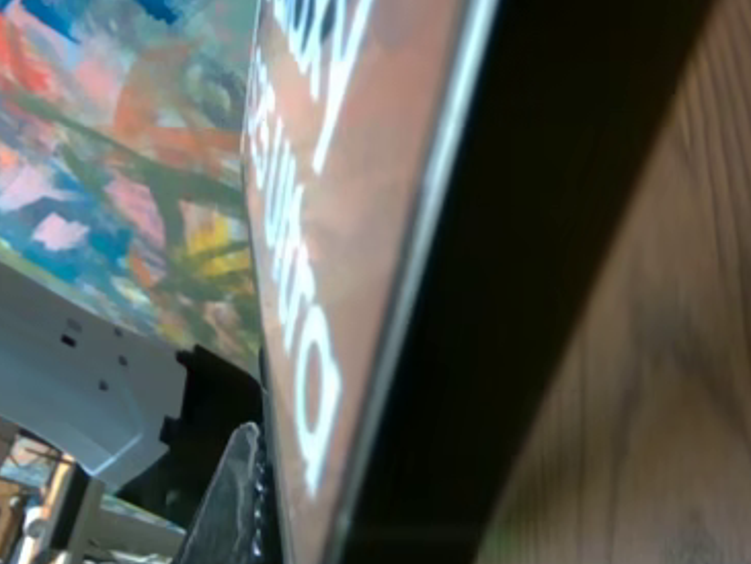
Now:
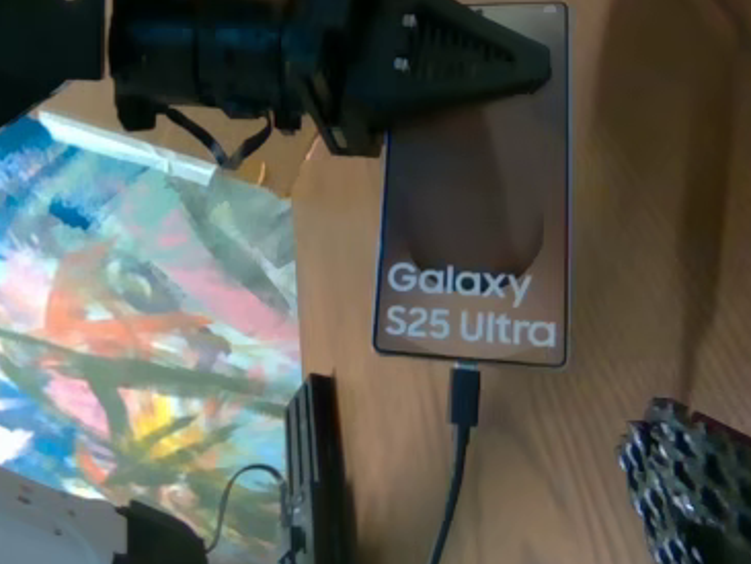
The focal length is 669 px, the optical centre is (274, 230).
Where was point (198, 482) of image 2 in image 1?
[243, 305]
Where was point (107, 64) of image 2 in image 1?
moved
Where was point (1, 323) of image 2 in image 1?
[68, 112]
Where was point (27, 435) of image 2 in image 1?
[83, 230]
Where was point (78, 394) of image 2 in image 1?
[138, 199]
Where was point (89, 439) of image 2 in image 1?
[143, 245]
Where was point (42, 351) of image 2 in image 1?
[107, 149]
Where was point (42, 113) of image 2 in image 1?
out of view
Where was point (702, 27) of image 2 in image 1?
out of view
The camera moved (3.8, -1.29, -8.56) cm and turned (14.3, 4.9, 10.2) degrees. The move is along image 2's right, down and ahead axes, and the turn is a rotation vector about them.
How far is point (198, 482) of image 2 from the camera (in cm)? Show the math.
In image 1: (243, 305)
Lens distortion: small
Without the rotation = (243, 305) rotated by (-14.3, -4.9, -10.2) degrees = (212, 493)
Shift in x = 212 − 198 = 14 px
Pixels from centre = 212 − 274 = -62 px
Depth = (focal length × move right − pixels from centre × move ahead) ÷ shift = (669 × 3.8 − (-62) × (-8.56)) ÷ 14 = (2542.2 − 530.72) ÷ 14 = 2011.48 ÷ 14 = 143.7 cm
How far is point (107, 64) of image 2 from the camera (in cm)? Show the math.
In image 1: it moved, so can't triangulate
Estimated depth ≈ 32.4 cm
